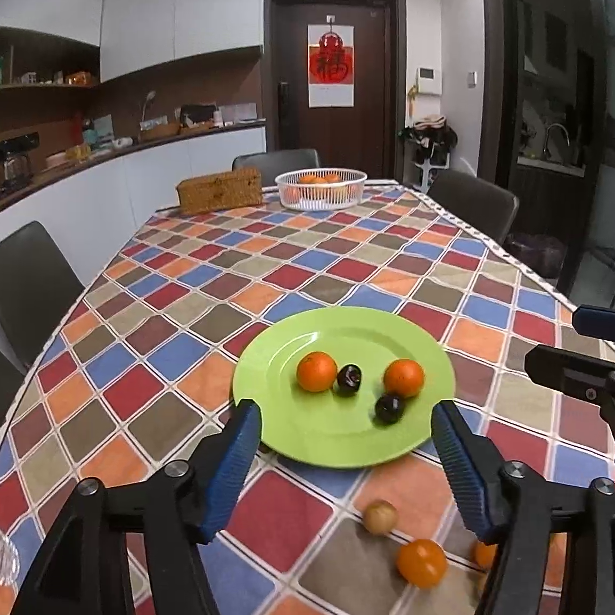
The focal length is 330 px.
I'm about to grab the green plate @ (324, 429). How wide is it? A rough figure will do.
0.22 metres.
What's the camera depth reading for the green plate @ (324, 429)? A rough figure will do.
0.28 metres.
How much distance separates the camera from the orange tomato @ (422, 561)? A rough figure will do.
0.16 metres.
